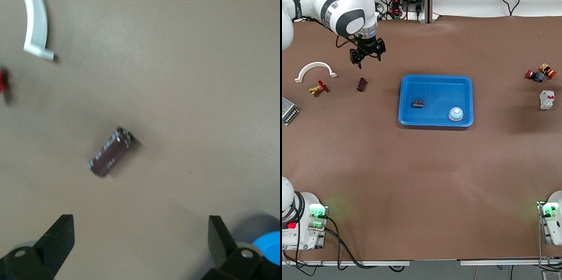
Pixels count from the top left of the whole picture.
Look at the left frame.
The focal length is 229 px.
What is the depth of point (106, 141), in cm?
29.8
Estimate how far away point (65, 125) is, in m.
0.30
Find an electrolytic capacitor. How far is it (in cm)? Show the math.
Position in the image: (111, 152)
Endpoints: (93, 172), (129, 132)
Span in pixels = √((129 - 93)² + (172 - 132)²) = 54 px
True span ≈ 6.5 cm
Distance = focal length × true span / span in pixels = 229 × 6.5 / 54 = 27.6 cm
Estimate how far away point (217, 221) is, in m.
0.14
